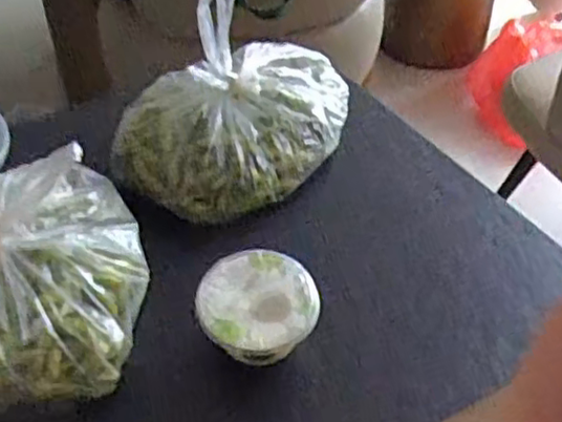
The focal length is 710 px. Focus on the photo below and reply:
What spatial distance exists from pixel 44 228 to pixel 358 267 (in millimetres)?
280

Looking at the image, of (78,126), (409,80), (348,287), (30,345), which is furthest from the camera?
(409,80)

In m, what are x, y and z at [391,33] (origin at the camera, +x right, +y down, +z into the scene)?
(0.317, -0.512, 2.060)

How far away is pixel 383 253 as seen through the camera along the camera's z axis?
66.1 centimetres

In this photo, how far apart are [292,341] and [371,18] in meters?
0.965

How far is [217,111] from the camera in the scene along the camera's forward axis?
2.257ft

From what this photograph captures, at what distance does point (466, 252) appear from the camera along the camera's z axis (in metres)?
0.655

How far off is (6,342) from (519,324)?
415 millimetres

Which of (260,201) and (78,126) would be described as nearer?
(260,201)

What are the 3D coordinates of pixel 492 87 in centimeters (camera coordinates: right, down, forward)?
(61.0, -35.7, 209.7)

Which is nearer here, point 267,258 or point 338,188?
point 267,258

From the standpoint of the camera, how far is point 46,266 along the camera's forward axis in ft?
1.791

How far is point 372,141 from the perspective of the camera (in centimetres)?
74.8

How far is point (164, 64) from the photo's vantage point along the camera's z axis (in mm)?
1294

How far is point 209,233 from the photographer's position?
67.0 cm

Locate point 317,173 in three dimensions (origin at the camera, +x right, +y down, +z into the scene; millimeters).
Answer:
(37, -38, 728)

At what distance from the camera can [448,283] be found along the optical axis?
2.096 ft

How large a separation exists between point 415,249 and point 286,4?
58.1 centimetres

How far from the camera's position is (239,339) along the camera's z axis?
52.8 centimetres

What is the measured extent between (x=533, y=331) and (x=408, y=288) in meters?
0.106

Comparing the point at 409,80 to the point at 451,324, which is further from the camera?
the point at 409,80

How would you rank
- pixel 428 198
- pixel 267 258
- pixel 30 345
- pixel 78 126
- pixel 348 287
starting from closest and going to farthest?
pixel 30 345 → pixel 267 258 → pixel 348 287 → pixel 428 198 → pixel 78 126

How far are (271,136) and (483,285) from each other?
0.779ft
